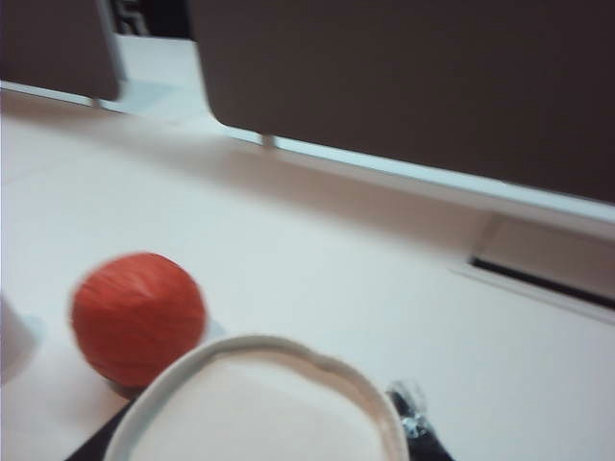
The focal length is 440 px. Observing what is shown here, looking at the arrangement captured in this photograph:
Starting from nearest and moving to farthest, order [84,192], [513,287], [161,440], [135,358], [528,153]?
1. [161,440]
2. [135,358]
3. [513,287]
4. [528,153]
5. [84,192]

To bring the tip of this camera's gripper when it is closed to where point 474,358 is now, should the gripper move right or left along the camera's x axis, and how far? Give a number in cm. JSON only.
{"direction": "right", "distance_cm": 10.8}

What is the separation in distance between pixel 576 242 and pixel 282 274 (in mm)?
254

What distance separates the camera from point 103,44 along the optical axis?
691 millimetres

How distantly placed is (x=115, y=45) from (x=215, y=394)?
748 mm

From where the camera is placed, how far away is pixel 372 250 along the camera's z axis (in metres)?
0.377

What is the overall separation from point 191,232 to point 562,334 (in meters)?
0.311

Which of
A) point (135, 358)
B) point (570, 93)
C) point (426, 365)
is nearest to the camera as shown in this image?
point (135, 358)

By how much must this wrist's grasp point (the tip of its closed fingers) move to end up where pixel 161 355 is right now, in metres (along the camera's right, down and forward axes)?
(-0.072, 0.031, 0.139)

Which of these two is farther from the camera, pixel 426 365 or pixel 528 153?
pixel 528 153

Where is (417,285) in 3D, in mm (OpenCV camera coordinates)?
(80, 43, 334)

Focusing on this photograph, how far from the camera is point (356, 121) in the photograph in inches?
19.39

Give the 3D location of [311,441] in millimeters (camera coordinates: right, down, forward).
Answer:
(0, 39, 81)

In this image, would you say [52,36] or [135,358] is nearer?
[135,358]

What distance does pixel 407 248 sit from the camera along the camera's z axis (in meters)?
0.378

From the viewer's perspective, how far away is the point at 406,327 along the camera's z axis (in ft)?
0.968

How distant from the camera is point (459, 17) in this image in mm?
388

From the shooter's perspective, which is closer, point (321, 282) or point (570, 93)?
point (321, 282)

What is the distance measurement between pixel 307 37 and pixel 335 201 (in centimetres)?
18.2

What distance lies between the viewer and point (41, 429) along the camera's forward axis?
237 millimetres

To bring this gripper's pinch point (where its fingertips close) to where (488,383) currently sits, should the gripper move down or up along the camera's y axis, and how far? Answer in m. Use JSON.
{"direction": "down", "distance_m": 0.052}

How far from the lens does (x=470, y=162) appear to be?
1.450 feet

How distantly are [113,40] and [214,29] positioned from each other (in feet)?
0.816

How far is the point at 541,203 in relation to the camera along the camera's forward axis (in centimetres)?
44.0

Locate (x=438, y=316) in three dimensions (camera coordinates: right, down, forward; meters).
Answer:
(0.087, 0.061, 0.304)

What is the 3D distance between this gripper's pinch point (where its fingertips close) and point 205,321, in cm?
17.1

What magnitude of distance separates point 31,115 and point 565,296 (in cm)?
87.4
